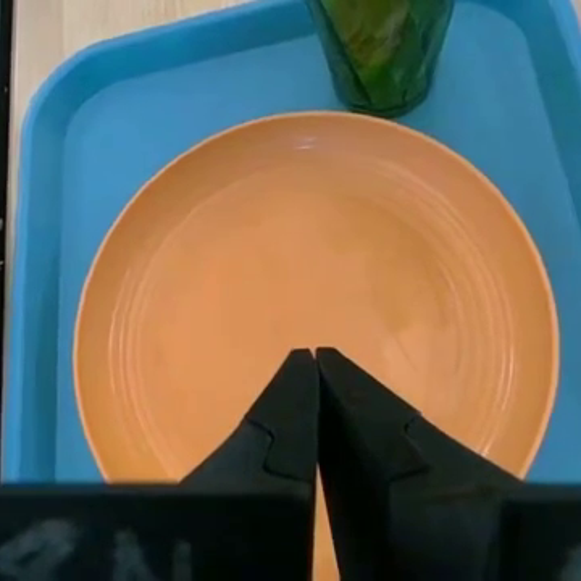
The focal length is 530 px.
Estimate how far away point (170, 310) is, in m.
0.320
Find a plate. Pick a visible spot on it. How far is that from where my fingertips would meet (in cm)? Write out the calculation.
Where the fingertips would meet: at (317, 381), depth ~ 10.9 cm
Plate: at (320, 233), depth ~ 31.0 cm
Forward = object depth - fingertip depth = 31.0 - 10.9 = 20.1 cm
Right of the fingertips ~ 2.1 cm
Down from the fingertips ~ -5.3 cm
Straight-line distance = sqrt(forward**2 + right**2 + down**2) = sqrt(20.1**2 + 2.1**2 + (-5.3)**2) = 20.9 cm
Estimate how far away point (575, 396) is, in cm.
25.9
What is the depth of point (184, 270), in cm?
32.5
